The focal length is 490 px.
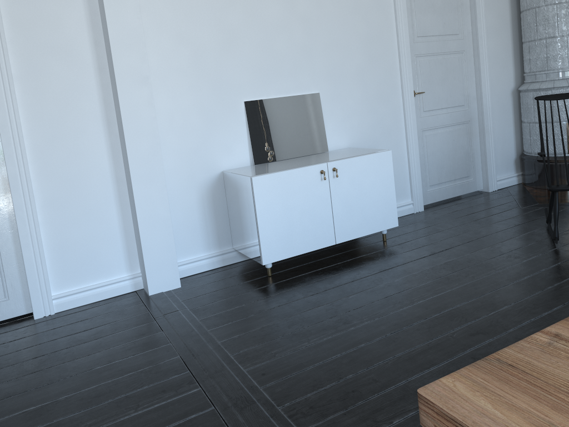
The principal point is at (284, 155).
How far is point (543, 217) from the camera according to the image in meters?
4.06

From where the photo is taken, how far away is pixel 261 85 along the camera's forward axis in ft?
12.7

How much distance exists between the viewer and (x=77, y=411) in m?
2.11

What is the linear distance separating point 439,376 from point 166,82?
2559 millimetres

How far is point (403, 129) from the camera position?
459cm

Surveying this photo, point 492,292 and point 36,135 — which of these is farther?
point 36,135

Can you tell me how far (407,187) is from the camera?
464 cm

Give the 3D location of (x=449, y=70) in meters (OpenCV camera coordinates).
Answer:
(1.65, -0.85, 4.90)

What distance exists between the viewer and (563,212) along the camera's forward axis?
4.13 meters

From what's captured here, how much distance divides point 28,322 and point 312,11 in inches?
122

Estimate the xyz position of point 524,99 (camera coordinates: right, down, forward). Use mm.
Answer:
(2501, -581, 5092)

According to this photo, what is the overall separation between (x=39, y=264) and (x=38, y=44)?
55.8 inches

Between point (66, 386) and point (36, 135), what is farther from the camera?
point (36, 135)

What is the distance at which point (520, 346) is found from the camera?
0.92m

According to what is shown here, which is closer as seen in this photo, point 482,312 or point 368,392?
point 368,392

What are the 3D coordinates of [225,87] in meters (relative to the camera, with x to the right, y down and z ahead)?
(-0.45, -0.52, 3.74)

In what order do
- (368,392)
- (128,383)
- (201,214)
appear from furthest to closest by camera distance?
(201,214), (128,383), (368,392)

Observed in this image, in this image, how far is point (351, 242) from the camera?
4.01m

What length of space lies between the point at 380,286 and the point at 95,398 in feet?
5.60

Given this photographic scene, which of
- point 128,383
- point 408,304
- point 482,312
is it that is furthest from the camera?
point 408,304

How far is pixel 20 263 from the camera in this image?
3193 mm

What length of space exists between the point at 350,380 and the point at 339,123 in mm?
2487

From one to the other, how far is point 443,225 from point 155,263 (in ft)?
7.82
